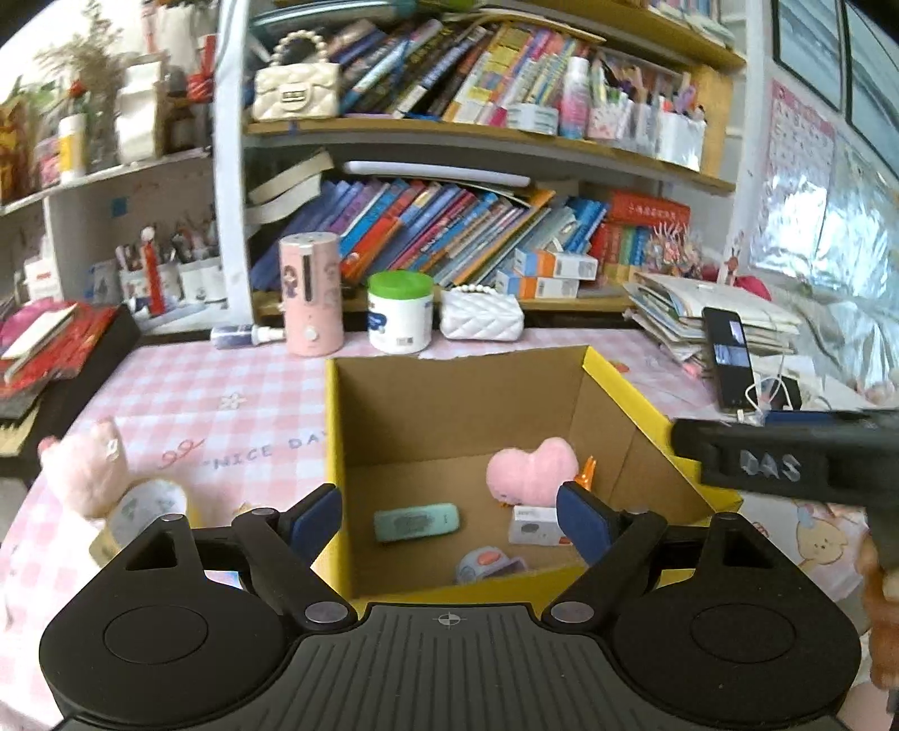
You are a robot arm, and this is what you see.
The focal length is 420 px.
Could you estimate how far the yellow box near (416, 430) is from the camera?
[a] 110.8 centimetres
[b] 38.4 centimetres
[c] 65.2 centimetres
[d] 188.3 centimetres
b
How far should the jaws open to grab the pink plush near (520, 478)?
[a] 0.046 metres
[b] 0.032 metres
a
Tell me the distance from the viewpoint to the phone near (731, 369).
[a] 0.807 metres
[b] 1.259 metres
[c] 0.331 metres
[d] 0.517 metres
d
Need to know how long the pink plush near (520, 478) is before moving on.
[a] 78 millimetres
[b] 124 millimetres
a
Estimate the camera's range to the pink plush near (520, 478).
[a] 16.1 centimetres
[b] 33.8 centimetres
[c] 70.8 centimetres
b
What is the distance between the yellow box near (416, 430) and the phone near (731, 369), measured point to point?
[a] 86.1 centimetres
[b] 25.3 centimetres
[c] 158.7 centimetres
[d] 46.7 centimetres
d
